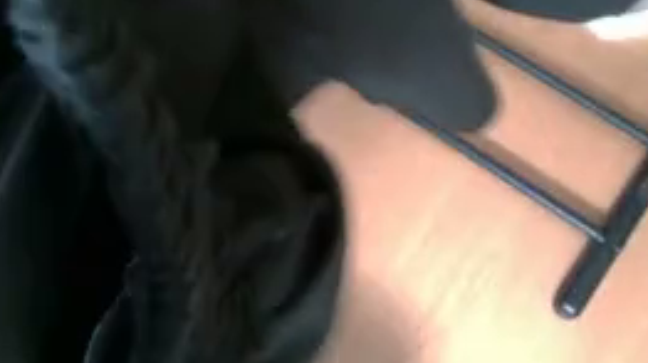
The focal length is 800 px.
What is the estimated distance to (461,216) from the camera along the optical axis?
1.219 meters

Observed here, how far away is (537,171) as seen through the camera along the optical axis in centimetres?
121.7

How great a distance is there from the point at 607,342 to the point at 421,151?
378mm

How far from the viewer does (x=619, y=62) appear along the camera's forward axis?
123.9 centimetres

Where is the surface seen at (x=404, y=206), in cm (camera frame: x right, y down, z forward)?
(12.2, 3.5, 123.2)

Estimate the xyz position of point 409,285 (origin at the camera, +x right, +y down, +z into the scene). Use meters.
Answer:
(0.125, 0.150, 1.205)

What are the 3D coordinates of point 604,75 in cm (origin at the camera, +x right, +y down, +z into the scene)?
(43.5, -16.5, 123.8)

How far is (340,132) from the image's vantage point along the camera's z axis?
1269mm

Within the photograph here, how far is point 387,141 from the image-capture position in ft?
4.124

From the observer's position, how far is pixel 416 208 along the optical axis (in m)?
1.229

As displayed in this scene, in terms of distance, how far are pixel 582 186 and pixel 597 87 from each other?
159 mm

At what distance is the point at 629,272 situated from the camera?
1.174 m

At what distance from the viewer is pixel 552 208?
119.8 cm

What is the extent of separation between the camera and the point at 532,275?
3.897 ft
